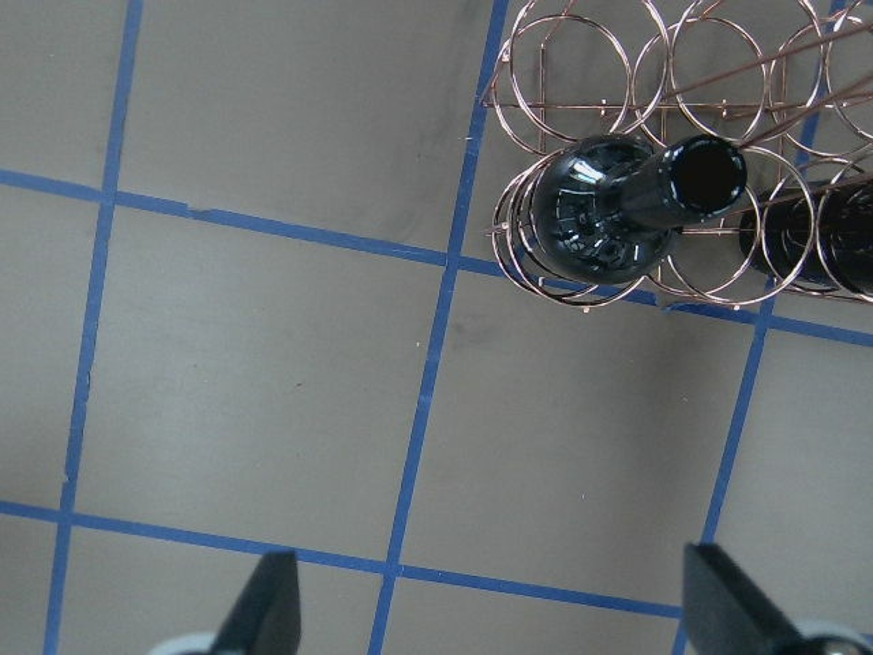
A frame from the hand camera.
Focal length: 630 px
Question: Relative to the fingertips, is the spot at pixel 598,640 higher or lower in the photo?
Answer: lower

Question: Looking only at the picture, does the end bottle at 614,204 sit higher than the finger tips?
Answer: yes

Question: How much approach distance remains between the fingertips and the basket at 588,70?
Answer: 11.9 inches

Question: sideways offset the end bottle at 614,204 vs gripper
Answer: right 2.4 inches

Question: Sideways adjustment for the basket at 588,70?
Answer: right 3.6 inches

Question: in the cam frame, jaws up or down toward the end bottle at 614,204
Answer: up

